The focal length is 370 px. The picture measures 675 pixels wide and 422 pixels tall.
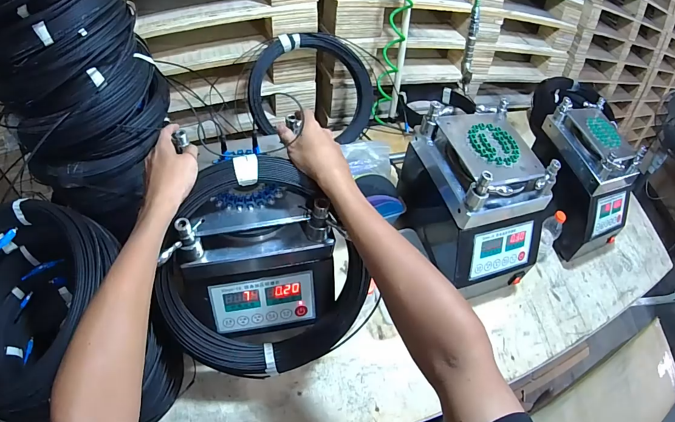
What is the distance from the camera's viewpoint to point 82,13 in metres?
0.421

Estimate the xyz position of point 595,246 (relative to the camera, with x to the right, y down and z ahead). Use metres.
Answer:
(0.726, 0.099, 0.843)

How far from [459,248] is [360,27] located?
0.624 metres

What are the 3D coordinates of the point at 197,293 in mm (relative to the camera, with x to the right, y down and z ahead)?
(-195, 119, 497)

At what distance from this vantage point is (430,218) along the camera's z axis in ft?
2.324

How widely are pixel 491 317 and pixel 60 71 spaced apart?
36.59 inches

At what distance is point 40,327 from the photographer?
475 mm

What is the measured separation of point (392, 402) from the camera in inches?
23.52

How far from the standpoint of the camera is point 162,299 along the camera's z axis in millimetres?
442

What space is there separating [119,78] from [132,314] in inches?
18.18

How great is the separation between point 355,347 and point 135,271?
45.4 centimetres

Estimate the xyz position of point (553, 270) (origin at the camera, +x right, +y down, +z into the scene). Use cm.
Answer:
(54.6, 14.3, 80.5)

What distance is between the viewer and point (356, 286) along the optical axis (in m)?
0.520

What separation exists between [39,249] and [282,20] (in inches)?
29.38

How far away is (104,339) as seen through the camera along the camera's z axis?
0.254m

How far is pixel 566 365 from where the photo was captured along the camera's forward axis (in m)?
1.373

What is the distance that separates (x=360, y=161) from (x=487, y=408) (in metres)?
0.570

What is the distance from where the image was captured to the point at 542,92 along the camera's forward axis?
106.8 centimetres
